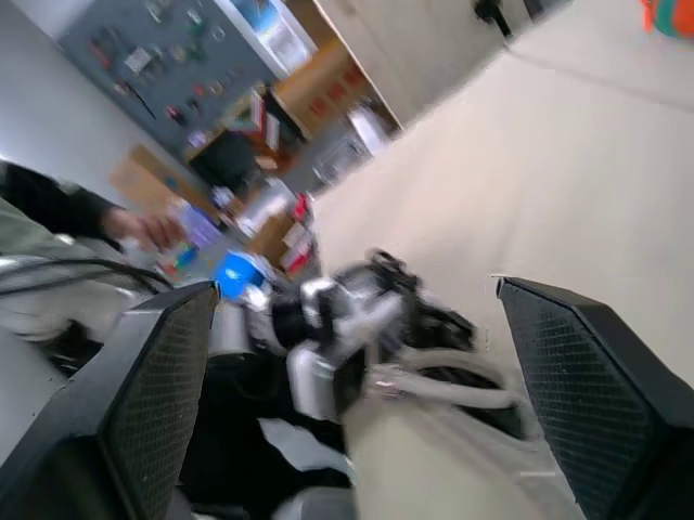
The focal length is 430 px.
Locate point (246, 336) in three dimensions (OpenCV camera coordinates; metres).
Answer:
(-0.089, 0.070, 0.403)

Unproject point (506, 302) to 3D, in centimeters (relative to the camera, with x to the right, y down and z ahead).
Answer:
(4.0, 1.0, 10.3)

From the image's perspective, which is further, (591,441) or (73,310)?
(73,310)

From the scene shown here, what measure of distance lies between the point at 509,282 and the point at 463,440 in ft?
0.784

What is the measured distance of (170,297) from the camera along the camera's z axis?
85 millimetres

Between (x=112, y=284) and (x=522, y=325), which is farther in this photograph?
(x=112, y=284)

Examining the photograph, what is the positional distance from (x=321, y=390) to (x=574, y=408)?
0.205 meters

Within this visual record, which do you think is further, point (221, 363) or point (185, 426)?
point (221, 363)

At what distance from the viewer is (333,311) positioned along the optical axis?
30.4 centimetres

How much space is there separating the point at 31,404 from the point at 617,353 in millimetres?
292

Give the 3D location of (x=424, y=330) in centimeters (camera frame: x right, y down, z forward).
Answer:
(5.8, 4.8, 29.9)

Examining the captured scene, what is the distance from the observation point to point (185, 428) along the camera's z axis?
8.0cm

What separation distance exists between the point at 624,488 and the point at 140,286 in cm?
39.3

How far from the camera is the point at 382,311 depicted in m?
0.305

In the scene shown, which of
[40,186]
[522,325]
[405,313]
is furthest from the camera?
[40,186]

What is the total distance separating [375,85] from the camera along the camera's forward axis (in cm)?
105.0

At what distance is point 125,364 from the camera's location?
6.4cm

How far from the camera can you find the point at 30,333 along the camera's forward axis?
0.280 metres

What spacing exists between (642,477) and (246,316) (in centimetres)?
37.8

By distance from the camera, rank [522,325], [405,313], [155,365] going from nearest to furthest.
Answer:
[155,365] → [522,325] → [405,313]

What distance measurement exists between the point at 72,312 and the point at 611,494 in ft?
1.096

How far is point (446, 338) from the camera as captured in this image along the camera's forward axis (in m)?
0.302

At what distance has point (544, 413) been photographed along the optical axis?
3.30 inches
